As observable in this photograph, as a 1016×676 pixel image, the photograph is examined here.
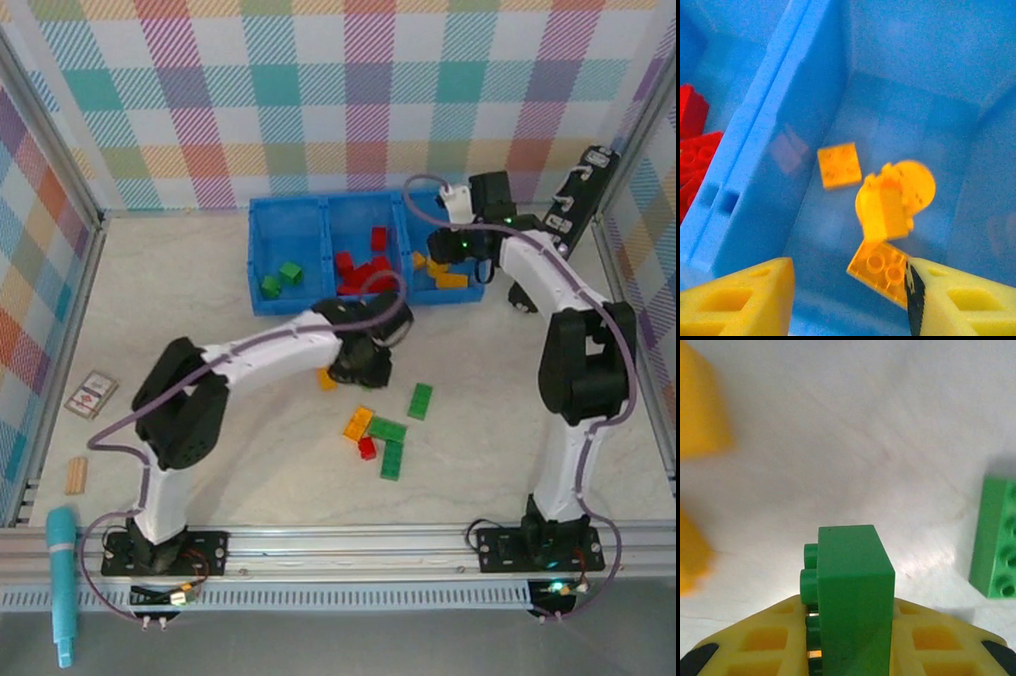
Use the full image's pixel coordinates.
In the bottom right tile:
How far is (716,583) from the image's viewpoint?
0.476 feet

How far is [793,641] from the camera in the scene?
0.06 metres

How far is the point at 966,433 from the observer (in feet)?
0.47

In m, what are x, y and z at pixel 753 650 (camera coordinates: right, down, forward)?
(-0.021, 0.032, 0.062)

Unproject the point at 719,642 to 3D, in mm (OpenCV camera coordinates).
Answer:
(-30, 31, 63)

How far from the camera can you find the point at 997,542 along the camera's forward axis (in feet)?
0.45

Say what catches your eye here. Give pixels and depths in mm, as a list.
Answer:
- green lego (853,585): 62 mm

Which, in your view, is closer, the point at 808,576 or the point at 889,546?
the point at 808,576

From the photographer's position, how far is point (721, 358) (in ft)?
0.41

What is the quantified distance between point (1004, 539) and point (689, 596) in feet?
0.55

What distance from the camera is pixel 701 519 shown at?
0.14 meters

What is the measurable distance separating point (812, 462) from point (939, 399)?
0.07 metres

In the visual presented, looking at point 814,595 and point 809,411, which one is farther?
point 809,411

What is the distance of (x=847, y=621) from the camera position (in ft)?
0.21

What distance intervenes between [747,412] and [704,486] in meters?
0.04

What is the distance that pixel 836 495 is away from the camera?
14.3 centimetres

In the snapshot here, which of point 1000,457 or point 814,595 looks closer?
point 814,595

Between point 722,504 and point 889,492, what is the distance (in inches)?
3.37
